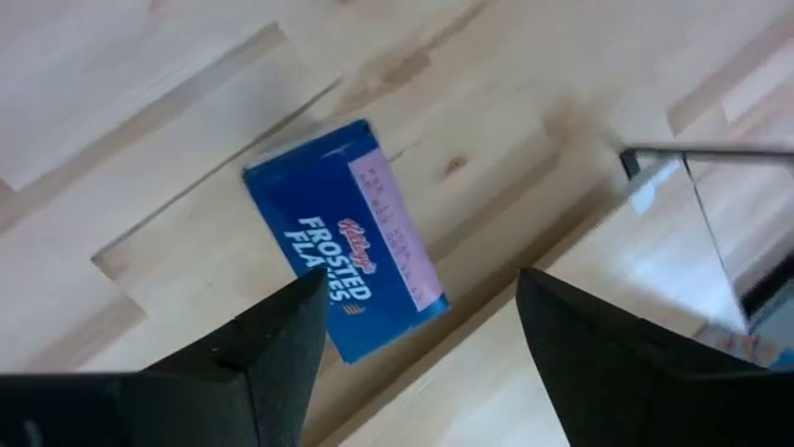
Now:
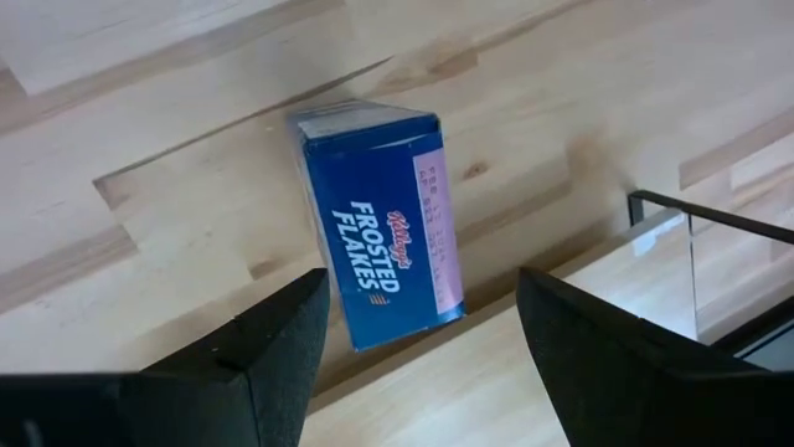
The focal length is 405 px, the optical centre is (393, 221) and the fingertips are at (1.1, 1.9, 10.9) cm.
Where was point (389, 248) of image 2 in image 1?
[349, 256]
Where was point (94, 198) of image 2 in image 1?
[95, 273]
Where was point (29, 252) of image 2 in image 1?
[45, 339]
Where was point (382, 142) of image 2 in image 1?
[316, 155]
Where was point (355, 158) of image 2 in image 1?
[293, 177]
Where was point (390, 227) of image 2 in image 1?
[344, 236]
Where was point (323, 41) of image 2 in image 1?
[274, 77]
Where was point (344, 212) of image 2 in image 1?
[295, 231]
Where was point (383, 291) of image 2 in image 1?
[356, 299]
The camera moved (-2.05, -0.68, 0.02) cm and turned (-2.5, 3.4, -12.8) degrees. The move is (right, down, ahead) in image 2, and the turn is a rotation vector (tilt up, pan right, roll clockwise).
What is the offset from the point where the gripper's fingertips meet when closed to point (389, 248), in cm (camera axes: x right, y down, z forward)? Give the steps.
Match in image 1: (349, 256)
Lens distortion: small
With the camera's turn undone = (349, 256) rotated by (2.5, -3.4, 12.8) degrees = (320, 225)
Parallax in x = 320 − 389 = -69 px
Pixels from centre = 320 − 393 = -73 px
Depth = (focal length × move right − pixels from centre × move ahead) / parallax = (405 × (-2.05) − (-73) × 0.02) / (-69) = (-830.25 − (-1.46)) / (-69) = -828.79 / (-69) = 12.0 cm
Right of the camera = (x − centre x) × depth / focal length = (389 − 393) × 12.0 / 405 = -0.1 cm
Down from the camera = (y − centre y) × depth / focal length = (248 − 221) × 12.0 / 405 = 0.8 cm
Offset = (right, down, depth) − fingertips = (-0.1, 0.8, 12.0) − (1.1, 1.9, 10.9) = (-1.2, -1.1, 1.1) cm
Between the fingers? maybe
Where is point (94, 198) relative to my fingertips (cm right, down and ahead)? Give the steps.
Match in image 1: (95, 273)
Lens distortion: small
With the camera's turn undone = (95, 273) rotated by (2.5, -3.4, 12.8) degrees = (54, 184)
Parallax in x = 54 − 94 = -40 px
Pixels from centre = 54 − 393 = -339 px
Depth = (focal length × move right − pixels from centre × move ahead) / parallax = (405 × (-2.05) − (-339) × 0.02) / (-40) = (-830.25 − (-6.78)) / (-40) = -823.47 / (-40) = 20.6 cm
Right of the camera ≈ -15.4 cm
Down from the camera ≈ -1.2 cm
Offset = (right, down, depth) − fingertips = (-15.4, -1.2, 20.6) − (1.1, 1.9, 10.9) = (-16.5, -3.1, 9.7) cm
Between the fingers? no
